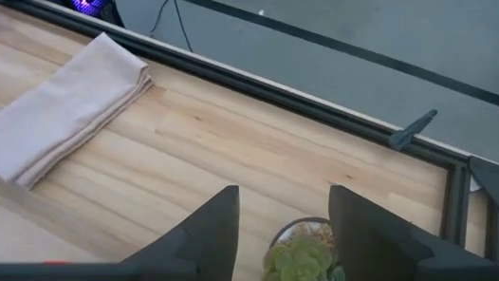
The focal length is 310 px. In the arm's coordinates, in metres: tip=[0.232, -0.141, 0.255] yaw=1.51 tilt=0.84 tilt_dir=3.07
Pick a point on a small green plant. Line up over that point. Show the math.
Small green plant: at (298, 262)
Going straight down, the gripper lands at: (269, 260)
Gap right in the picture ≈ 0.026 m
Gap up in the picture ≈ -0.002 m
Picture right, in the arm's axes = (cos(yaw), sin(yaw)) = (cos(1.51), sin(1.51)) = (0.061, 0.998)
Picture up, in the arm's axes = (-sin(yaw), cos(yaw)) = (-0.998, 0.061)
Move = gap right × picture right + gap up × picture up = 0.026 × (0.061, 0.998) + (-0.002) × (-0.998, 0.061) = (0.004, 0.026) m
Goal = tip + move = (0.232, -0.141) + (0.004, 0.026) = (0.236, -0.115) m
Length of the move = √(0.004² + 0.026²) = 0.026 m
Lined up before moving (within 0.02 m)? 0.026 ≥ 0.02, so no
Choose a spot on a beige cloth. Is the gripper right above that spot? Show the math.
Beige cloth: at (35, 131)
Going straight down, the gripper lands at: (269, 260)
Gap right in the picture ≈ -0.304 m
Gap up in the picture ≈ 0.163 m
Picture right, in the arm's axes = (cos(yaw), sin(yaw)) = (cos(1.51), sin(1.51)) = (0.061, 0.998)
Picture up, in the arm's axes = (-sin(yaw), cos(yaw)) = (-0.998, 0.061)
Move = gap right × picture right + gap up × picture up = -0.304 × (0.061, 0.998) + 0.163 × (-0.998, 0.061) = (-0.181, -0.293) m
Goal = tip + move = (0.232, -0.141) + (-0.181, -0.293) = (0.051, -0.434) m
Length of the move = √((-0.181)² + (-0.293)²) = 0.344 m
Lined up (within 0.02 m)? 0.344 ≥ 0.02, so no
